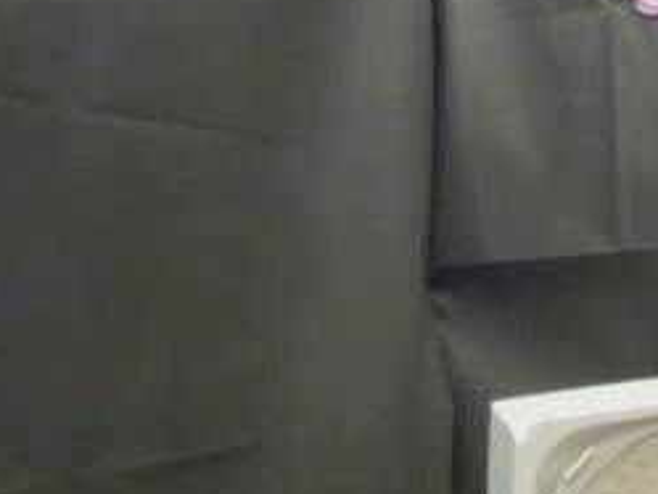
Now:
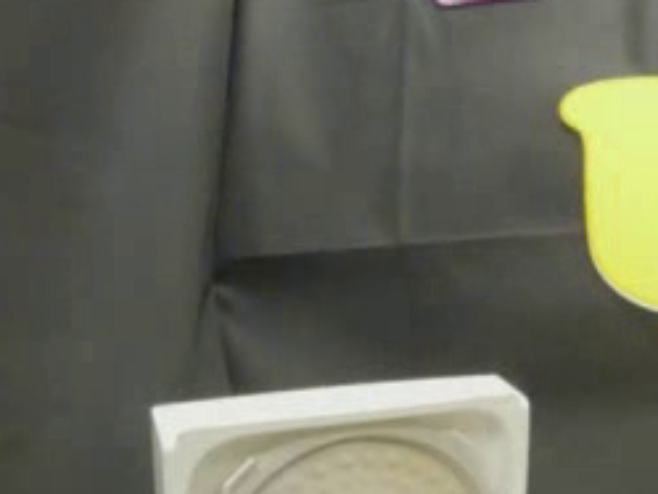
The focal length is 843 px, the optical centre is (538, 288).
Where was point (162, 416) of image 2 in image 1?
[506, 409]
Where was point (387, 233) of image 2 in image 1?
[609, 239]
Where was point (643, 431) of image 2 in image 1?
out of view
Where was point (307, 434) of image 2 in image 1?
[639, 424]
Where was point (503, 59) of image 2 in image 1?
out of view
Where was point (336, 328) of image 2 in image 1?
[561, 332]
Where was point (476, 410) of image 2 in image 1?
out of view
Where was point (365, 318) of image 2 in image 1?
[591, 322]
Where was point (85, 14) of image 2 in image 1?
[295, 26]
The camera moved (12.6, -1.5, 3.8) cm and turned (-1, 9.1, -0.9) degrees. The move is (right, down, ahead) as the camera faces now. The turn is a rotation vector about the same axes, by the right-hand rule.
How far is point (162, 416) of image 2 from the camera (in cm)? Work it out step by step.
Match in image 1: (506, 409)
Lens distortion: too large to triangulate
Depth ≈ 47.8 cm
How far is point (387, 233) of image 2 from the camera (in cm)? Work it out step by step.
Match in image 1: (609, 239)
Lens distortion: too large to triangulate
Depth ≈ 117.7 cm
